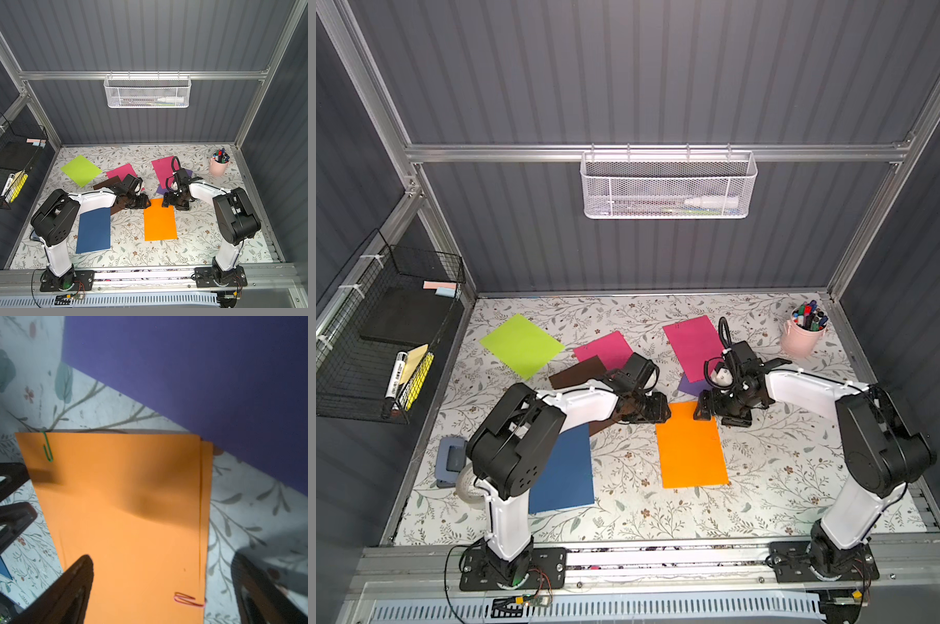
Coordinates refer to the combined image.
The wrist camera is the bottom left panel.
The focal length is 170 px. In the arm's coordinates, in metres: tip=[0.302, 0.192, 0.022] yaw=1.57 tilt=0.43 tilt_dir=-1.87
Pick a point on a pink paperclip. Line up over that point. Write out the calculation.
Pink paperclip: at (188, 601)
Spot straight below the gripper: (175, 546)
Gap right in the image ≈ 0.011 m
Gap up in the image ≈ -0.042 m
Image right, in the arm's axes = (cos(yaw), sin(yaw)) = (cos(1.57), sin(1.57)) = (0.001, 1.000)
Image up, in the arm's axes = (-sin(yaw), cos(yaw)) = (-1.000, 0.001)
Move = gap right * image right + gap up * image up = 0.011 * (0.001, 1.000) + (-0.042) * (-1.000, 0.001) = (0.042, 0.011) m
Goal = tip + move = (0.302, 0.192) + (0.042, 0.011) = (0.344, 0.203) m
Distance to move = sqrt(0.042^2 + 0.011^2) = 0.043 m
Lined up to begin with (within 0.02 m)? 0.043 >= 0.02, so no
